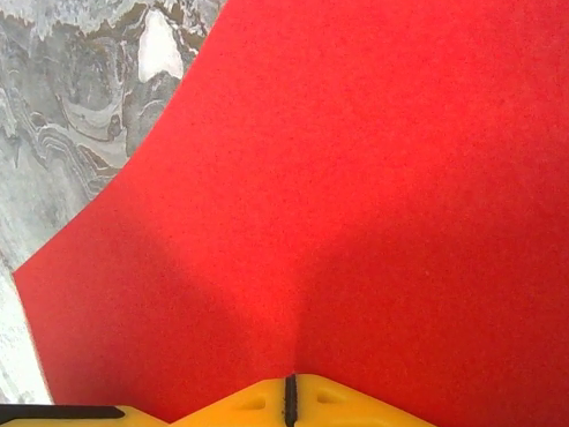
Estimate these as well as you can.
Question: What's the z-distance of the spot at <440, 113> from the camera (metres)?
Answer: 0.064

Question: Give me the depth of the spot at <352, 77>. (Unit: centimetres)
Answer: 7.2

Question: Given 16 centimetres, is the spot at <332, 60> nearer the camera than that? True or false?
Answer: true

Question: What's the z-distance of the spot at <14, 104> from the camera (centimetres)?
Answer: 20.2

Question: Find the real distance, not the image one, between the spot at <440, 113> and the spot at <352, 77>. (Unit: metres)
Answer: 0.016

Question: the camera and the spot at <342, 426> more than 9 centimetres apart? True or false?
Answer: false

